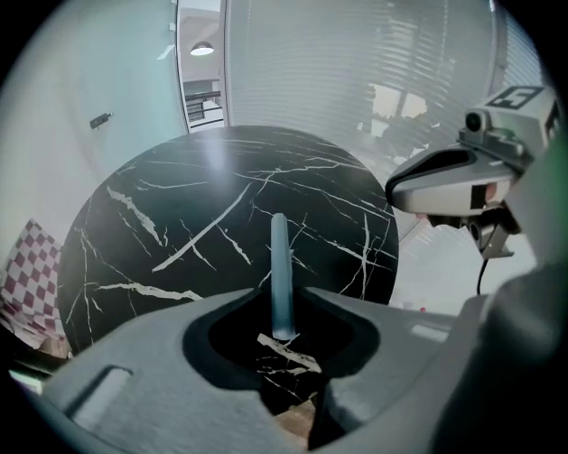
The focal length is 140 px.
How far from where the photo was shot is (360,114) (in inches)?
13.32

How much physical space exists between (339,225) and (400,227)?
52.1cm

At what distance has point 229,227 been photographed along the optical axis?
15.5 centimetres

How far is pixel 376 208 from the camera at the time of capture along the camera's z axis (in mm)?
199

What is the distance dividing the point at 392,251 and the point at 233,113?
95.0 centimetres

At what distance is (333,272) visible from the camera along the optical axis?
130mm

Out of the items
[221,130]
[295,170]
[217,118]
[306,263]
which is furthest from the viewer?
[217,118]

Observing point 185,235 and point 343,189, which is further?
point 343,189

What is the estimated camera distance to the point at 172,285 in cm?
10.5

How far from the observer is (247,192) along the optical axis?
0.20m

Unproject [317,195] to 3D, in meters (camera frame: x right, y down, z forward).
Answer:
(0.052, -0.050, 0.207)

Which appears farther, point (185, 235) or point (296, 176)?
point (296, 176)

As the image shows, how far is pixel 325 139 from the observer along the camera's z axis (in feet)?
1.54

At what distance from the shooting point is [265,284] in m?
0.12

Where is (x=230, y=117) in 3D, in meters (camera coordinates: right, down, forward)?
(-0.320, -0.661, 0.656)

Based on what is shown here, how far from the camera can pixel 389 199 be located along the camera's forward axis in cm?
10.3

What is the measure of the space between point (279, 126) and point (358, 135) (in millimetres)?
333

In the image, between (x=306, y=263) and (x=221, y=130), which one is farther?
(x=221, y=130)

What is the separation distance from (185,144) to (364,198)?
53.5 centimetres

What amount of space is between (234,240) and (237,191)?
8.9cm

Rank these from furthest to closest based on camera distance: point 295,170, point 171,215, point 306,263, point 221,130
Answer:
point 221,130 > point 295,170 > point 171,215 > point 306,263

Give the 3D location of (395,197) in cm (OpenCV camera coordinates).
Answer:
(9.5, -2.5, 9.7)

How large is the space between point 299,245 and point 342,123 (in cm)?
50.0
